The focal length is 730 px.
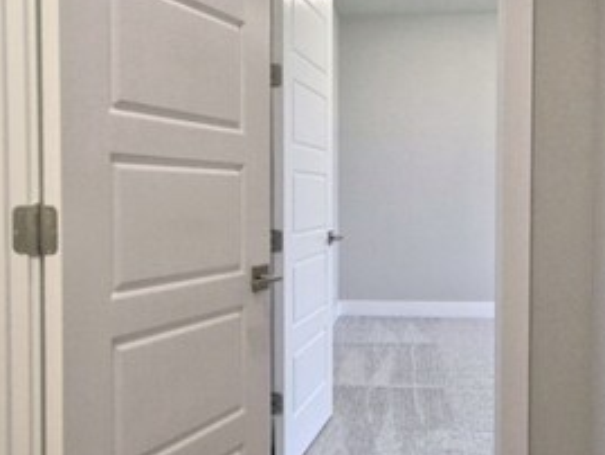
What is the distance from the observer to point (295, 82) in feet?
9.48

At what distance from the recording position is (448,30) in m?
6.81

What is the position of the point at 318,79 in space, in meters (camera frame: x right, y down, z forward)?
(0.08, -0.65, 3.28)

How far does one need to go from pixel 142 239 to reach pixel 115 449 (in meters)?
0.41

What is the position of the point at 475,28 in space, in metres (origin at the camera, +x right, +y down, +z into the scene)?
(1.61, -1.82, 6.76)

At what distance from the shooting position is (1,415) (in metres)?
1.32

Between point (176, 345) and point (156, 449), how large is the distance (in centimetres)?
22

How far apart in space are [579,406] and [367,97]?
485cm

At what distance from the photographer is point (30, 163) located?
1327 mm

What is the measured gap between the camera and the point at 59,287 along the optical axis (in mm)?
1314

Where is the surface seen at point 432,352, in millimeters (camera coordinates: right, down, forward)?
(976, 930, 5334)

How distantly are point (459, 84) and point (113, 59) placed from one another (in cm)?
574

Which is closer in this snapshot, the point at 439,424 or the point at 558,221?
the point at 558,221

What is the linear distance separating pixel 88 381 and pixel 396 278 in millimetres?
5743

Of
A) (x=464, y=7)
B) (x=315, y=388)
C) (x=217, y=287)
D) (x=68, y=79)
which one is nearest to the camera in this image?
(x=68, y=79)

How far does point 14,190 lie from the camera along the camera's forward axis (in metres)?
1.33

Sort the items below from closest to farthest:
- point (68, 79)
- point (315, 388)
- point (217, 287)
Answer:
point (68, 79), point (217, 287), point (315, 388)

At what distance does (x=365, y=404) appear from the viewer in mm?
3935

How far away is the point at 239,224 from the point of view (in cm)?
182

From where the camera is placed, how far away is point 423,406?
3.89 m

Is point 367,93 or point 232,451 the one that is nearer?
point 232,451

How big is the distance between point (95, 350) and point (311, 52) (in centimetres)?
205
